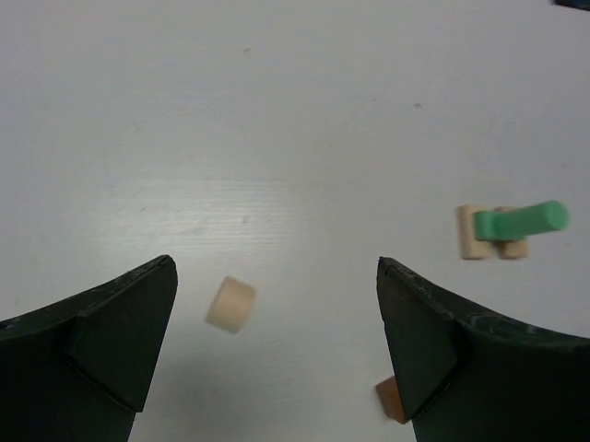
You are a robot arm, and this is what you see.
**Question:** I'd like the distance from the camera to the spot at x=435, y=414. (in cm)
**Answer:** 9.0 cm, roughly.

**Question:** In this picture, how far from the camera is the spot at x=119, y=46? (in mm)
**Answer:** Somewhere near 336 mm.

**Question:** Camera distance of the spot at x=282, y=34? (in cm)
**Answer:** That's 39.0 cm.

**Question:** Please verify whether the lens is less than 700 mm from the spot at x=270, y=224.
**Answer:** yep

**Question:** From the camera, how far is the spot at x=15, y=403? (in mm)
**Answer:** It's roughly 65 mm from the lens.

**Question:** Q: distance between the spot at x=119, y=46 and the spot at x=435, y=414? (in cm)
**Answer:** Around 38.0 cm.

